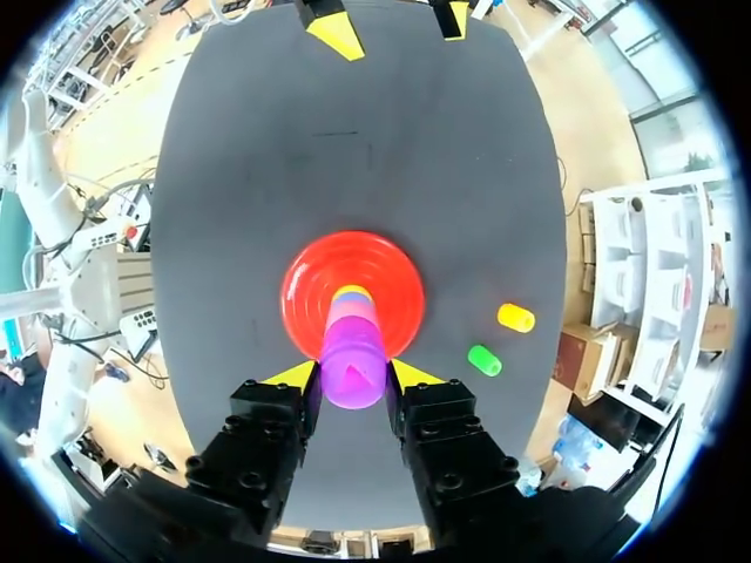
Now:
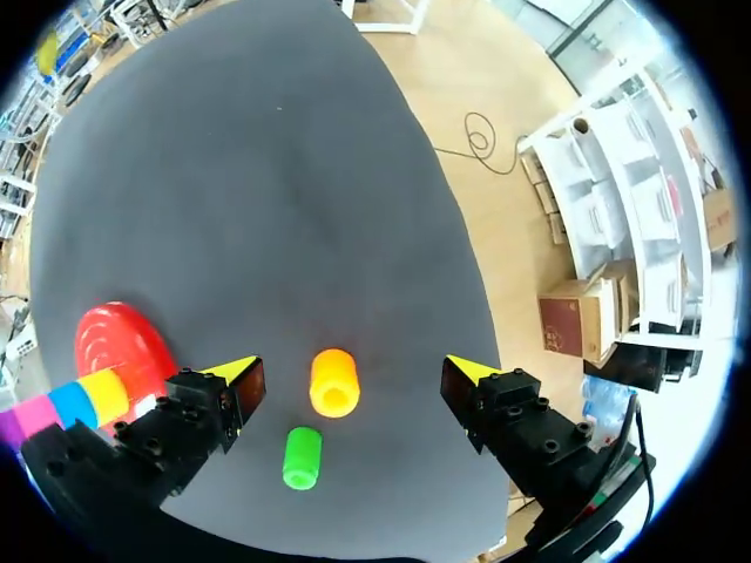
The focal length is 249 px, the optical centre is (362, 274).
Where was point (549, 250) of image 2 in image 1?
[577, 293]
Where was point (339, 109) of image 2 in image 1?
[540, 179]
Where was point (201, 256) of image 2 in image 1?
[465, 231]
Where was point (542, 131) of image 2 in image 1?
[606, 193]
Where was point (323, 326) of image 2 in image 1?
[512, 291]
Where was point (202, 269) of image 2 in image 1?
[464, 239]
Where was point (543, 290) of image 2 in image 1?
[563, 324]
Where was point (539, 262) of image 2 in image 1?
[566, 298]
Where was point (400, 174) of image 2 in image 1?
[556, 229]
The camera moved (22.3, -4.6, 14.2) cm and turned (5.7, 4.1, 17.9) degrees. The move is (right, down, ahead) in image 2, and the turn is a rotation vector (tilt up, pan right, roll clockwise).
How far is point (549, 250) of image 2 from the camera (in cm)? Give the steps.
Same point in image 1: (577, 293)
Lens distortion: too large to triangulate
Depth ≈ 102.4 cm
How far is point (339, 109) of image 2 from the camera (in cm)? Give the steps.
Same point in image 1: (540, 179)
Lens distortion: too large to triangulate
Depth ≈ 18.6 cm
